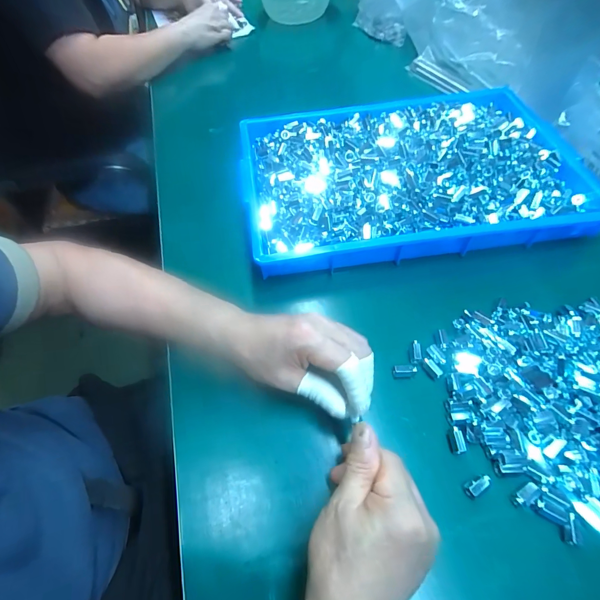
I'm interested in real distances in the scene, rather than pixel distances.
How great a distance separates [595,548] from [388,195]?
36.7cm

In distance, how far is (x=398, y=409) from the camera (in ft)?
1.081

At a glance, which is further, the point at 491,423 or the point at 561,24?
the point at 561,24

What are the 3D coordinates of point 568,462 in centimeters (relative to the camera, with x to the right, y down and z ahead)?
(22.3, 13.6, 29.3)

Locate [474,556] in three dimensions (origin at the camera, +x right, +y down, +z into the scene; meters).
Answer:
(0.135, 0.201, 0.267)

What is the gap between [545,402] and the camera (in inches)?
12.43

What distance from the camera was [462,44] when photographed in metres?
0.641

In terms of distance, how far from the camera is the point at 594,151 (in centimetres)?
47.0

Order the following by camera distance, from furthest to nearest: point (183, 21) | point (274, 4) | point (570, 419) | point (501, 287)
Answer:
point (274, 4) > point (183, 21) > point (501, 287) > point (570, 419)

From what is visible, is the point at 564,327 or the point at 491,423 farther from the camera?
the point at 564,327

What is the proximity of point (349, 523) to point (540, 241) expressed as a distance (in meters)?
0.407

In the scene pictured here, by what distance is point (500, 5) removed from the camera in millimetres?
537

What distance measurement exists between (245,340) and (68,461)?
0.239 m

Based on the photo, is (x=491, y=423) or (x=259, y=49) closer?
(x=491, y=423)

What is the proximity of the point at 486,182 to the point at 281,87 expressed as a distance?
0.661 metres

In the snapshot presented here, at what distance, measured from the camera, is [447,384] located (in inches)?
13.40

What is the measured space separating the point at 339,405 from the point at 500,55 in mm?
613

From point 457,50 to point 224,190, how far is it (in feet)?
1.741

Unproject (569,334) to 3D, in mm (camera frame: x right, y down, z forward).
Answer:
(261, 35, 349)

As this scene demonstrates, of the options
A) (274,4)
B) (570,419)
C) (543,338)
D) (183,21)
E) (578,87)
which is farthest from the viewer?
(274,4)

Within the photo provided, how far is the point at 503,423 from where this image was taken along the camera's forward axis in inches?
12.23

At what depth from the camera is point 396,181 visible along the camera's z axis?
0.420m

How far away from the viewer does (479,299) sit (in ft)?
1.281
